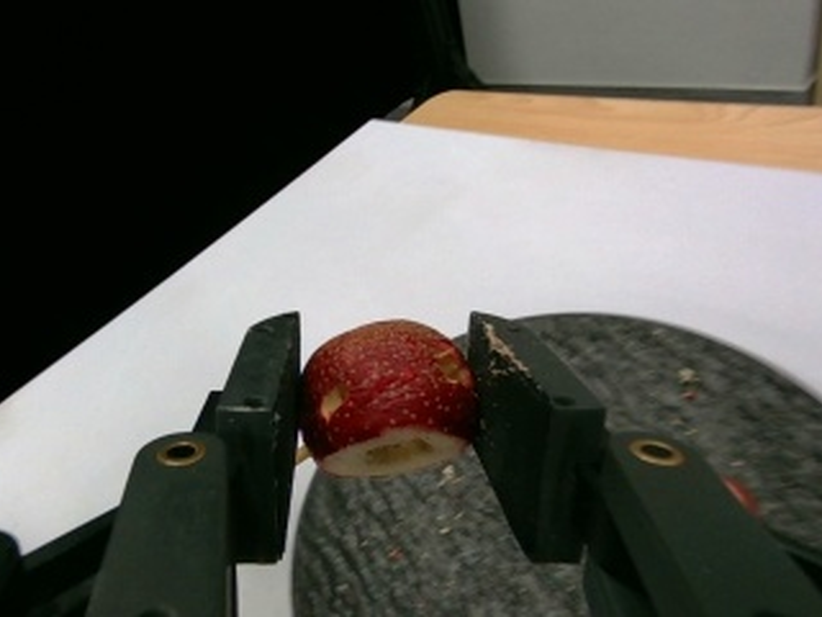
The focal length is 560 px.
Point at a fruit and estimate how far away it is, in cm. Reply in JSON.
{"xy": [389, 404], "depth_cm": 8.3}
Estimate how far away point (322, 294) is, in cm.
39.7
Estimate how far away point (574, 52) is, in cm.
124.6
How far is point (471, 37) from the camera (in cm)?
136.1
